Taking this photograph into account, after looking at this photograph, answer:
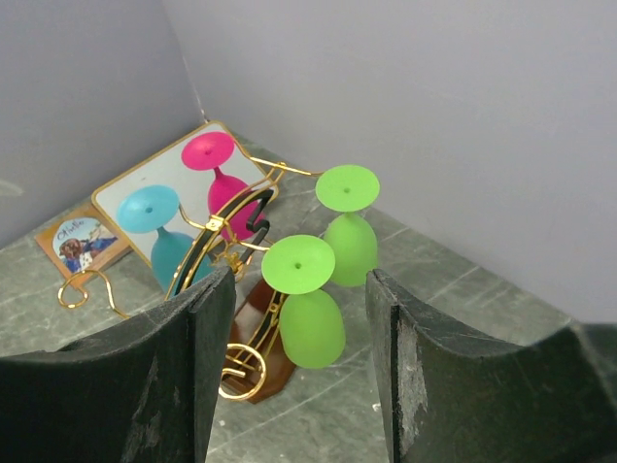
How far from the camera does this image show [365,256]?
1.674ft

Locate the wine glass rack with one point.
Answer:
(257, 319)

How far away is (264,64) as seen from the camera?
2.486 feet

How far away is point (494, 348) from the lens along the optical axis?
6.9 cm

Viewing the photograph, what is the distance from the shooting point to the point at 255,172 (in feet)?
2.65

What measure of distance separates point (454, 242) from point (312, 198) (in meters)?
0.30

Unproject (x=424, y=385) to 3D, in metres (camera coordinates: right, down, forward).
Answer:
(0.021, 0.028, 0.070)

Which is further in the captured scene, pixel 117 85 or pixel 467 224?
pixel 117 85

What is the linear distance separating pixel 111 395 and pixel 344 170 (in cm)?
42.5

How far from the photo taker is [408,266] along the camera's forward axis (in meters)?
0.70

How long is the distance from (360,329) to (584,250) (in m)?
0.35

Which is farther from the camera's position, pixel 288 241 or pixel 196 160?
pixel 196 160

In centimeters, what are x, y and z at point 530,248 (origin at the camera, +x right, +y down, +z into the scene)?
(34.8, 2.6, 59.0)

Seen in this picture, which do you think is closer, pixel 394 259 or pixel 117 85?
pixel 394 259

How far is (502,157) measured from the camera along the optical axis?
1.729 ft

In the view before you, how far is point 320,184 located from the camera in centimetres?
45.7

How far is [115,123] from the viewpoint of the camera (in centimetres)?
89.6

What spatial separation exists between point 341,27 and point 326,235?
324 mm
